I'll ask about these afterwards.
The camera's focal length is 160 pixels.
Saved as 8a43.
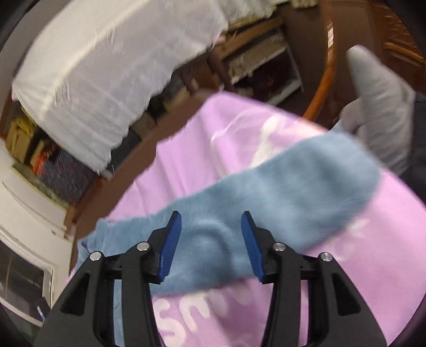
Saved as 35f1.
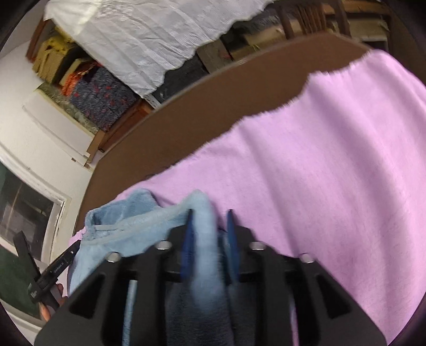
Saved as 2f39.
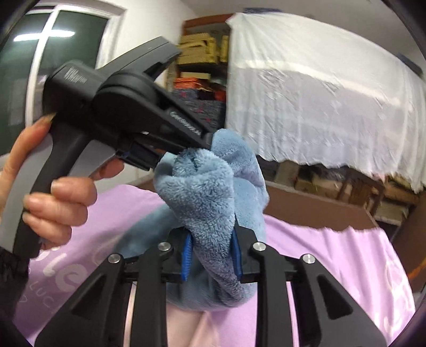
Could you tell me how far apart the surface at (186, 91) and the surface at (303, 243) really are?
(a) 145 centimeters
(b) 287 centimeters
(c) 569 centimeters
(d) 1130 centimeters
(a)
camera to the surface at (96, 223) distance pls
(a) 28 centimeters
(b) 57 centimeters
(a)
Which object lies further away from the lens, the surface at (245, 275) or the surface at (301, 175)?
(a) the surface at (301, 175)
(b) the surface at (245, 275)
(a)
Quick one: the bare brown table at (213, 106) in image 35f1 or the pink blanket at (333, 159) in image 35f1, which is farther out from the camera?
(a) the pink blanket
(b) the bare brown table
(b)
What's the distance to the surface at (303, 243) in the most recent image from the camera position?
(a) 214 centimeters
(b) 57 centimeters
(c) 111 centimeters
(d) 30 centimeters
(d)
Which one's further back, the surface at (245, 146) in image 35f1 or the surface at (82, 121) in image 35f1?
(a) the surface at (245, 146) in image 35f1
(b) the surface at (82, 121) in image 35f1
(b)
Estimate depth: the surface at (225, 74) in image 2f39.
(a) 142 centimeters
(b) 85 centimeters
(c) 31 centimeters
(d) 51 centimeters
(a)
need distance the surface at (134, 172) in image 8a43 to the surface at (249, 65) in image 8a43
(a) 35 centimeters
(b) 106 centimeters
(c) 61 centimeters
(b)
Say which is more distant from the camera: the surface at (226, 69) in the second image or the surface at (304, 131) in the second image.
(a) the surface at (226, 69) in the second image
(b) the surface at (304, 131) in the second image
(a)
